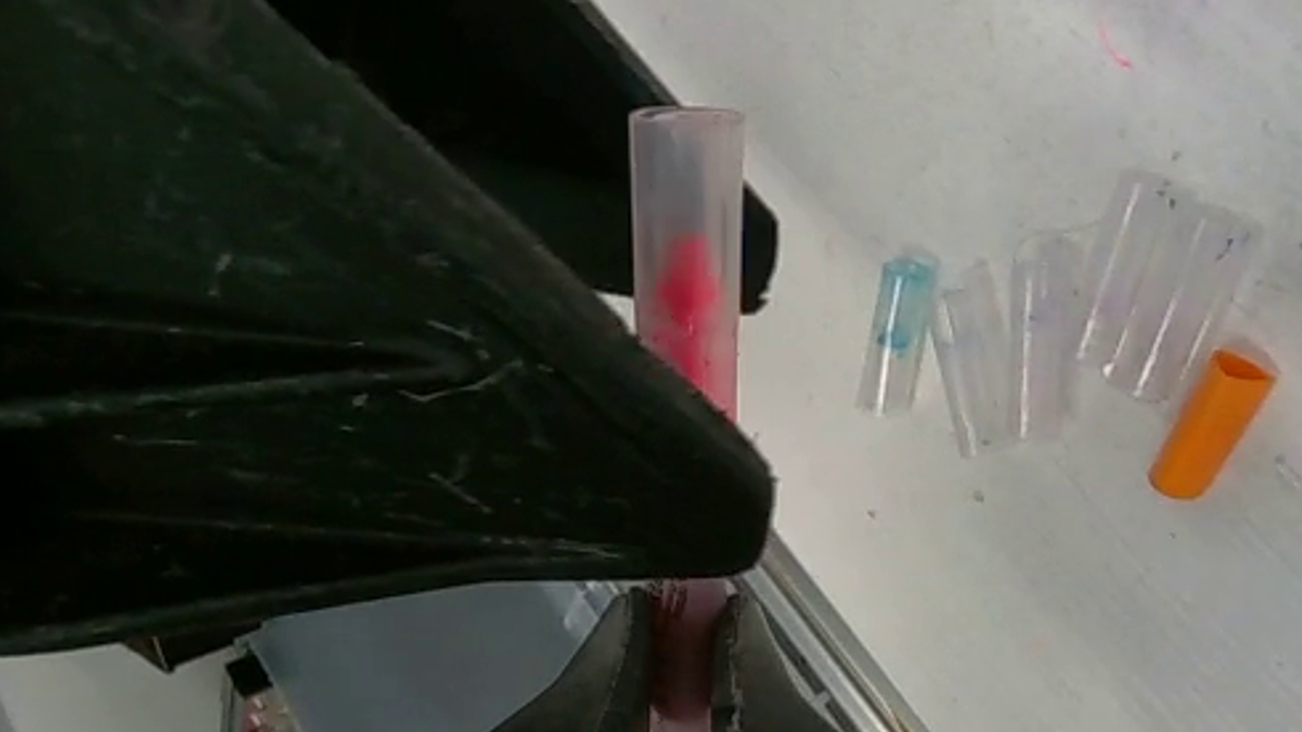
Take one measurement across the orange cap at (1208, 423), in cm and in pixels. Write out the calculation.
Physical span ≈ 3.3 cm
Edges: (1164, 494), (1252, 355)
Span in pixels = √((1252 - 1164)² + (494 - 355)²) = 165 px
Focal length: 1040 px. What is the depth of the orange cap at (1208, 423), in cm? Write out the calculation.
Distance from the camera = focal length × physical span / span in pixels = 1040 × 3.3 / 165 = 20.8 cm
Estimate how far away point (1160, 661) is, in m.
0.242
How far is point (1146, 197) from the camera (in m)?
0.211
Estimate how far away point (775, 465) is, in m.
0.317
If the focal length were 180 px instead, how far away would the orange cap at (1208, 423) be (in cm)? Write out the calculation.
Distance from the camera = focal length × physical span / span in pixels = 180 × 3.3 / 165 = 3.6 cm
